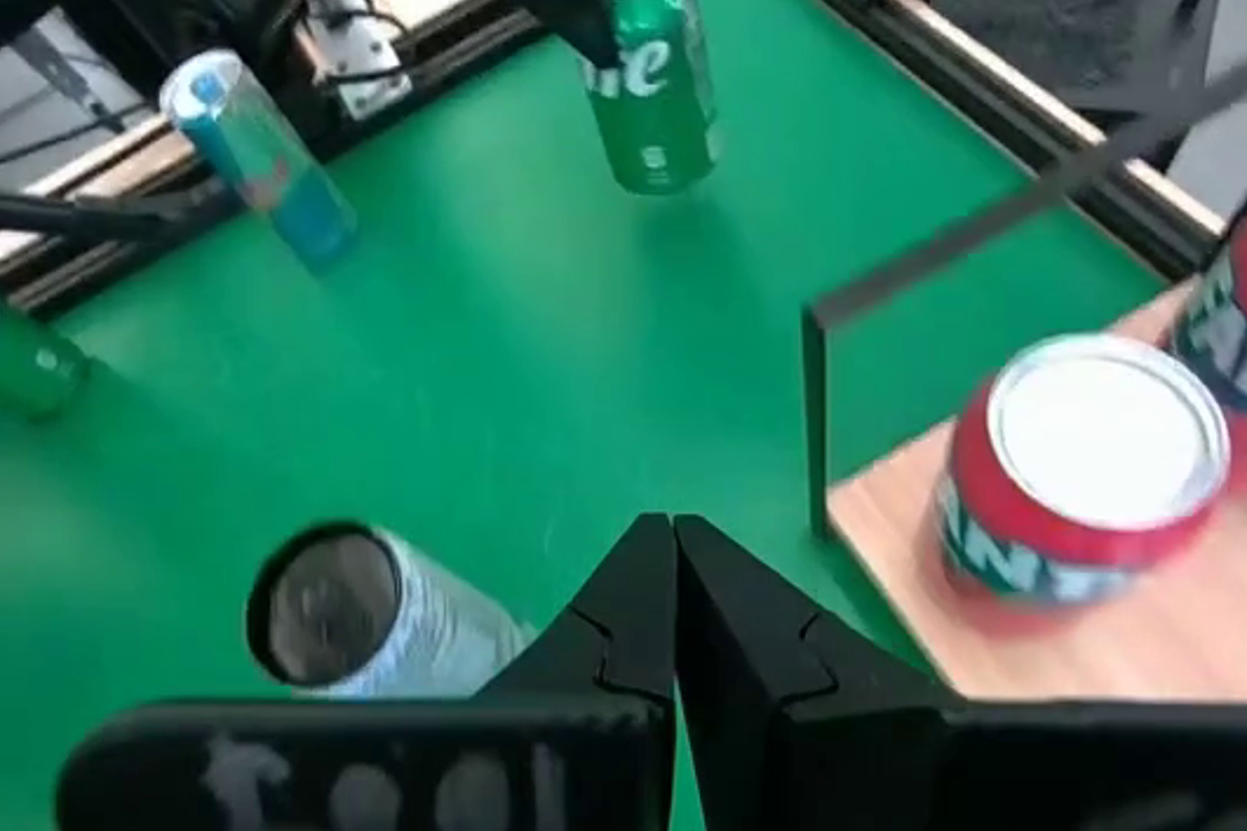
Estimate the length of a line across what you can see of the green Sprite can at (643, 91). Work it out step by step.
Real span ≈ 6.2 cm
Edge pixels: (592, 100), (711, 81)
Apparent span = √((711 - 592)² + (100 - 81)²) = 121 px
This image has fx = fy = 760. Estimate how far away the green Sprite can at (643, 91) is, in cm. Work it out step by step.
Distance = focal length × real span / apparent span = 760 × 6.2 / 121 = 38.9 cm
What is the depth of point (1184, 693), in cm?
26.5
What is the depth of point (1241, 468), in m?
0.263
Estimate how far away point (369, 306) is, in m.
0.509
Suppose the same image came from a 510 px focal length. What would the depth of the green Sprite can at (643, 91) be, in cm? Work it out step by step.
Distance = focal length × real span / apparent span = 510 × 6.2 / 121 = 26.1 cm
